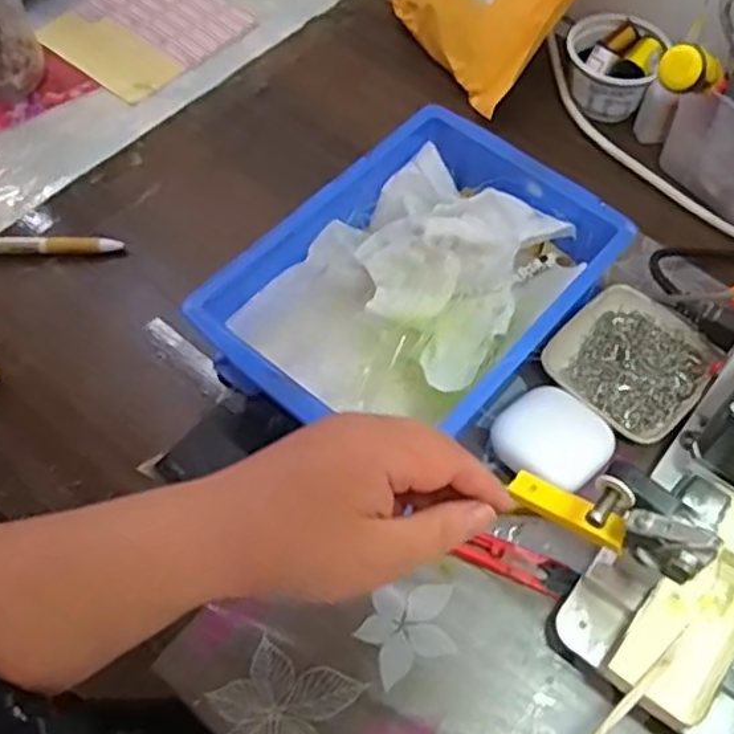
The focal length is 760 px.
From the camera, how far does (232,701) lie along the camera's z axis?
41.8 centimetres

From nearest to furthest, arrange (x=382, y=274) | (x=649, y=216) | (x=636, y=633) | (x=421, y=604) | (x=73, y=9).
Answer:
(x=636, y=633) < (x=421, y=604) < (x=382, y=274) < (x=649, y=216) < (x=73, y=9)

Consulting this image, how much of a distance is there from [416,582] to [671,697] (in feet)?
0.500

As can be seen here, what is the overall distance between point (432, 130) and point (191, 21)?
0.972ft

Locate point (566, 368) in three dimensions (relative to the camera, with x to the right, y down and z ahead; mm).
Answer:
(138, 2, 510)

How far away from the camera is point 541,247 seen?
540 mm

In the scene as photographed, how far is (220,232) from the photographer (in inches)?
24.40

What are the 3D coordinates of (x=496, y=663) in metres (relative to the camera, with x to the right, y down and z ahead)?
(0.075, 0.170, 0.424)

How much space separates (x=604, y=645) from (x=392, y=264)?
26.7cm

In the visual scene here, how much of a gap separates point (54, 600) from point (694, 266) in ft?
1.581

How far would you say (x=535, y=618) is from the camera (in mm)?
433

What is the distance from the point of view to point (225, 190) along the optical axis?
63.3cm

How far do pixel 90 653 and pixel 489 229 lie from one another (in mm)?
347

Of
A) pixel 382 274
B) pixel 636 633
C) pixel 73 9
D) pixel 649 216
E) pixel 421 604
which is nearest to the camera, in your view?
pixel 636 633

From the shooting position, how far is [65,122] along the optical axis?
0.667m

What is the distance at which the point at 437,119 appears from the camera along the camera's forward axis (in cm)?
55.0

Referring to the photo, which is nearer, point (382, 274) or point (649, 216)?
point (382, 274)

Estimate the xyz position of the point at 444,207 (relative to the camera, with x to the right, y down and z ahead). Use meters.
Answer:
(0.057, -0.112, 0.543)

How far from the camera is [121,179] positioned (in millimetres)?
629

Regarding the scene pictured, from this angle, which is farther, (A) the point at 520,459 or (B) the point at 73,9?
(B) the point at 73,9

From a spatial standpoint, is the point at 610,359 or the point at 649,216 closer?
the point at 610,359

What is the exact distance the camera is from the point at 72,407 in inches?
21.31

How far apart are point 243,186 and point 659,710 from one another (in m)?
0.487
